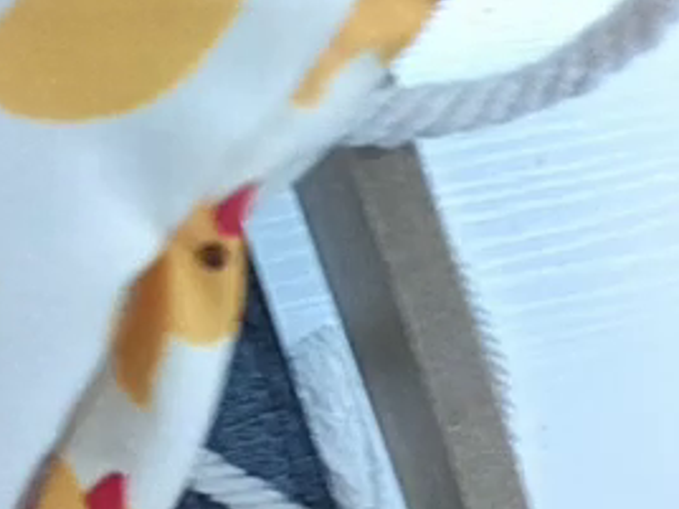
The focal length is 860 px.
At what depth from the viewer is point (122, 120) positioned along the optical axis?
0.207 ft

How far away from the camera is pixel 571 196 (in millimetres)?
227

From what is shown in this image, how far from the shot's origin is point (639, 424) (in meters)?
0.24

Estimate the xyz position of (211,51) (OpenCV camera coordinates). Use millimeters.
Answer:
(-10, -15, 64)

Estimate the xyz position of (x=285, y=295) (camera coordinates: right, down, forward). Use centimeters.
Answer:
(-1.3, 0.9, 20.0)

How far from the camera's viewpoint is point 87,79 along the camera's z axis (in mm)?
61

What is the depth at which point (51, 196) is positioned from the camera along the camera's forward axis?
6.2cm

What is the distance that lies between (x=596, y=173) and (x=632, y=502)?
10.1 centimetres

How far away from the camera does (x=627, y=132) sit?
0.753 ft

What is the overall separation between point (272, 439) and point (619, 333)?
0.11 metres

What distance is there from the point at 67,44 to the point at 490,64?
17.1cm

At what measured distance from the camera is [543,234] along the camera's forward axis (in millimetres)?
227

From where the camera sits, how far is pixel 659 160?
0.767 ft
